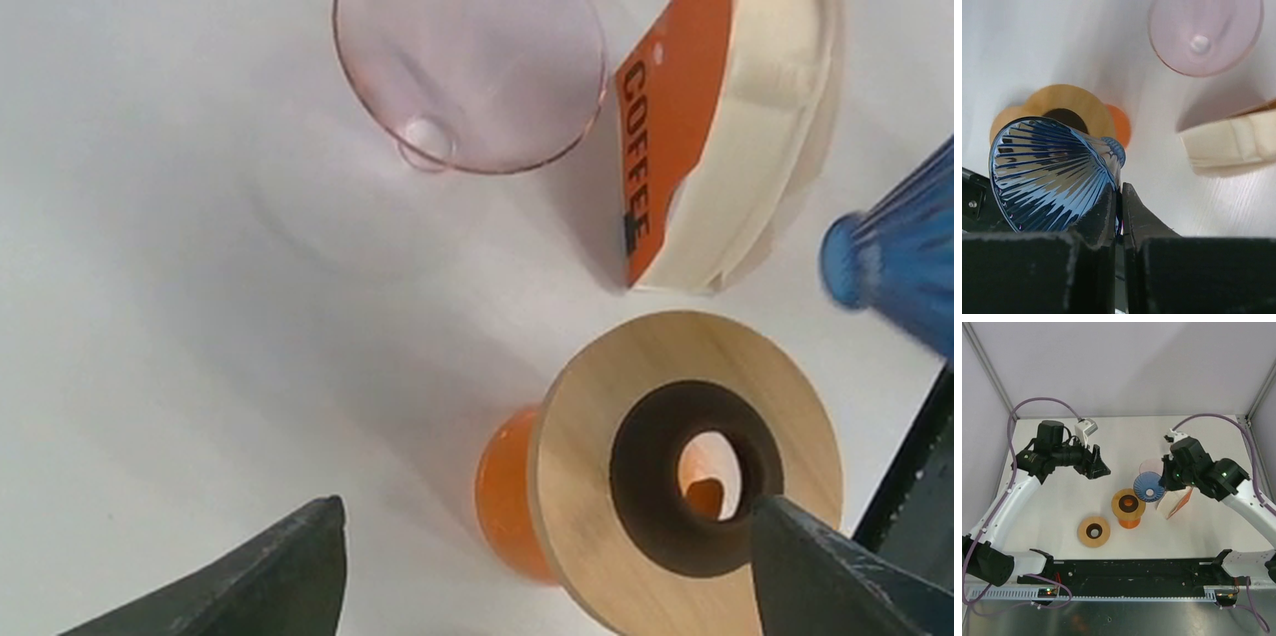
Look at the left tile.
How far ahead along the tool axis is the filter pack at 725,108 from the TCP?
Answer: About 26.2 centimetres, forward only.
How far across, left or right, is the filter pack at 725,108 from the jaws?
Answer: I'd say 7.7 centimetres to the right.
